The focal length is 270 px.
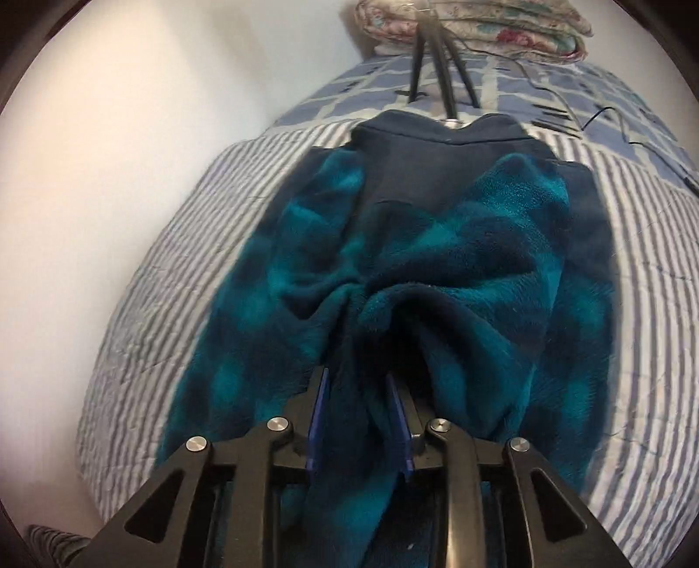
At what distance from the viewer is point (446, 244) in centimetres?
12.8

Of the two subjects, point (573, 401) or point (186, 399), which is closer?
point (573, 401)

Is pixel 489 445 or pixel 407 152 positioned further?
pixel 407 152

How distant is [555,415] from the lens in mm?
89

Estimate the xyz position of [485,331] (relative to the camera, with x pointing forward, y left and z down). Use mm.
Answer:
(95, -51, 11)

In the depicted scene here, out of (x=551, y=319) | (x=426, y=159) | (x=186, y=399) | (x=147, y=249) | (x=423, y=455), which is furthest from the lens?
(x=147, y=249)

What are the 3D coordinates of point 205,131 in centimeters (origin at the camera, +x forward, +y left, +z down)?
(38.4, 28.3, -33.1)

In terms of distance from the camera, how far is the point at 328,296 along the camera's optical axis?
6.20 inches

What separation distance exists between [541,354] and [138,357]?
388 millimetres

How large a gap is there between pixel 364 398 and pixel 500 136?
10.23 inches

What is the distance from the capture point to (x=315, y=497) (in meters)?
0.10

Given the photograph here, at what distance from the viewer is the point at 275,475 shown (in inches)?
2.37

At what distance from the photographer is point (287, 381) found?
0.459 feet

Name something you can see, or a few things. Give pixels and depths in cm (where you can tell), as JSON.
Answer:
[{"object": "folded floral blanket", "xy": [475, 26]}, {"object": "bed", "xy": [144, 279], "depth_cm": 32.0}, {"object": "tripod", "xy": [437, 57]}]

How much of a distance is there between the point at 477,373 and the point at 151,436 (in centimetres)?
29.6

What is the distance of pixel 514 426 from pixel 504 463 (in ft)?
0.12

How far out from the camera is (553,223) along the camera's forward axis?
120 millimetres

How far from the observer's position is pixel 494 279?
11.5 centimetres
